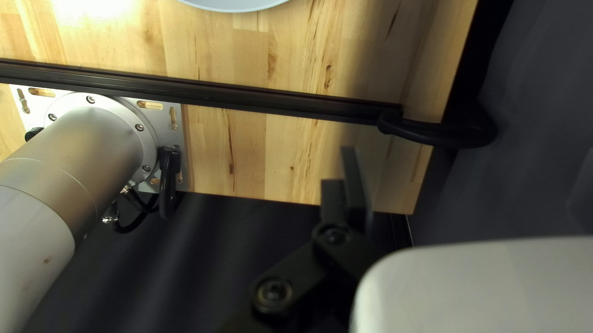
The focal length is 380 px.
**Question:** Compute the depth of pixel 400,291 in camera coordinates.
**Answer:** 7.0 centimeters

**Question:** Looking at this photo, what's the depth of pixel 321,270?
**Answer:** 9.9 centimeters

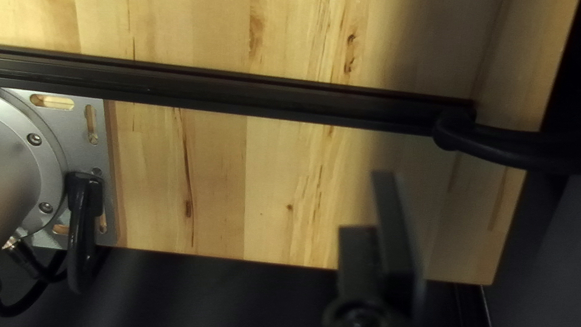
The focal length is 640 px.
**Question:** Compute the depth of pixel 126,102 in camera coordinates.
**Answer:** 41.0 centimeters

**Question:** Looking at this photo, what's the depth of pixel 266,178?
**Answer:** 45.2 centimeters

